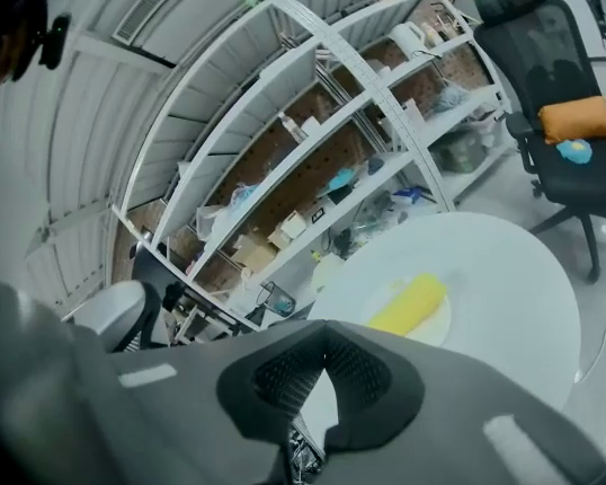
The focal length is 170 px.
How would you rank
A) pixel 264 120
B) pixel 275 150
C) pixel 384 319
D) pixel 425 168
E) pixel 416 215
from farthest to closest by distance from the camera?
pixel 275 150
pixel 264 120
pixel 416 215
pixel 425 168
pixel 384 319

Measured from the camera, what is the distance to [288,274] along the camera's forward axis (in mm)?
1831

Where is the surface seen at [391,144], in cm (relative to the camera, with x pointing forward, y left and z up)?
(117.0, -71.4, 81.5)

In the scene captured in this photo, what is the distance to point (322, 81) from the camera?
1008mm

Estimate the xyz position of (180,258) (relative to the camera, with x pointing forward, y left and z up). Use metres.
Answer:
(1.454, 1.145, -0.156)

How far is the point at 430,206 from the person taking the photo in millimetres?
912

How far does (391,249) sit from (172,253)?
175.7cm

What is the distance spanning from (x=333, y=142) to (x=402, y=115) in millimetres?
692

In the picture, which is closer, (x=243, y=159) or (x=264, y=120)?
(x=264, y=120)

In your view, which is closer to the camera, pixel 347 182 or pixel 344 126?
pixel 347 182

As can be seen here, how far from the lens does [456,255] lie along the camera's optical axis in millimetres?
212

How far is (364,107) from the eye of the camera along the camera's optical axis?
1.078m

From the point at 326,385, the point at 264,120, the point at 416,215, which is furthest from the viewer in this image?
the point at 264,120

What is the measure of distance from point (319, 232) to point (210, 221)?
807 millimetres

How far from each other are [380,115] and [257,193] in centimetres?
115.9

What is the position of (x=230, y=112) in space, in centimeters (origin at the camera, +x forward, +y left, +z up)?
(74.1, 40.1, 67.1)

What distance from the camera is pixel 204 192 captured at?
4.686ft

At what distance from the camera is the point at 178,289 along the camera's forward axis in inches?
66.54

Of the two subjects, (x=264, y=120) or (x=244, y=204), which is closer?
(x=244, y=204)

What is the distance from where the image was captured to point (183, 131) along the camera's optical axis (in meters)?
1.057

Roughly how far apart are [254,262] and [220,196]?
2.707 ft

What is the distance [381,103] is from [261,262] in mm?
1236

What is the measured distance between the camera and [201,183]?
117.8cm
